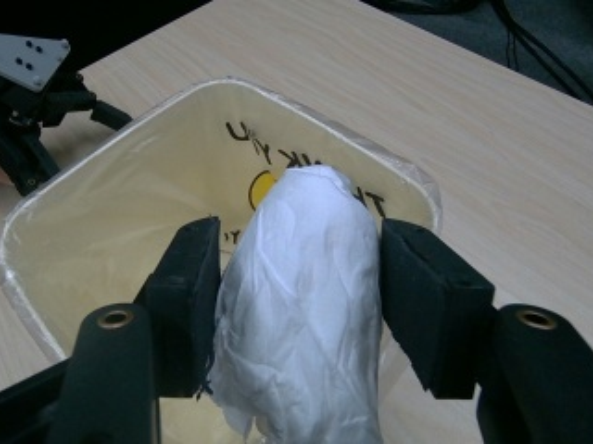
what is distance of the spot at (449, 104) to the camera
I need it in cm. That's 42.5 centimeters.
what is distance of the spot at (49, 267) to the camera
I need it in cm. That's 19.0 centimeters.
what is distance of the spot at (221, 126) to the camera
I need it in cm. That's 25.1 centimeters.
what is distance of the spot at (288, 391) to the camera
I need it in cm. That's 7.9 centimeters.
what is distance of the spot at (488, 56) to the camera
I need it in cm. That's 151.7 centimeters.
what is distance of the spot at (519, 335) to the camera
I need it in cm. That's 6.6 centimeters.
